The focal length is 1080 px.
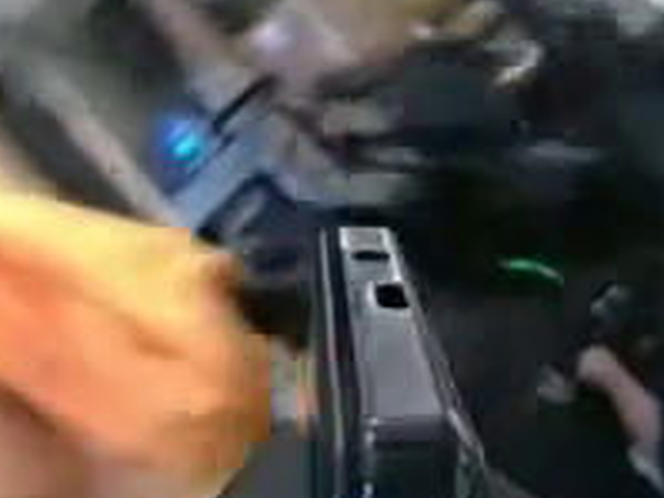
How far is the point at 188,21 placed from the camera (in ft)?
8.098

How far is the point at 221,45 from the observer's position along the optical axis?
2508mm

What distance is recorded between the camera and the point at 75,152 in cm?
76.9

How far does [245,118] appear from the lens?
244.5 centimetres

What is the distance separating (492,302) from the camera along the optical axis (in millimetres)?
428

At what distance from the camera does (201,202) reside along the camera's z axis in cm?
254.5

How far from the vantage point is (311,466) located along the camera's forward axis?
96 mm

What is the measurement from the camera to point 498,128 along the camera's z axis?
419 mm

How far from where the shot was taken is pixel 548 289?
1.440ft

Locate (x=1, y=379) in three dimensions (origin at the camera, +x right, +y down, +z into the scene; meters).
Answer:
(-0.153, 0.060, 0.487)

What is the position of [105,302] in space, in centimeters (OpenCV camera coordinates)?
(-10.0, 2.4, 46.5)
